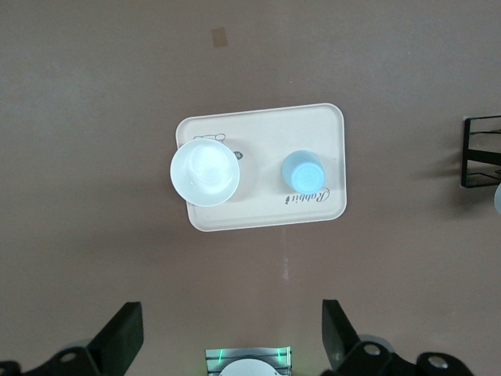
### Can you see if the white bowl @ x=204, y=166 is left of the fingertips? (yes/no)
Yes

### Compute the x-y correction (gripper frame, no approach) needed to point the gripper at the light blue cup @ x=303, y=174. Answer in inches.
Right 3.5 inches, then up 2.4 inches

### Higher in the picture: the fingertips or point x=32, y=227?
Point x=32, y=227

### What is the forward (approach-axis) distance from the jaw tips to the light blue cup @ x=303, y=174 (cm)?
About 32.8 centimeters

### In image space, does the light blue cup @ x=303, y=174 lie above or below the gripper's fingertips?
Above

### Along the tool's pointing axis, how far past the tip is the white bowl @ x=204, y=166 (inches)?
About 15.7 inches

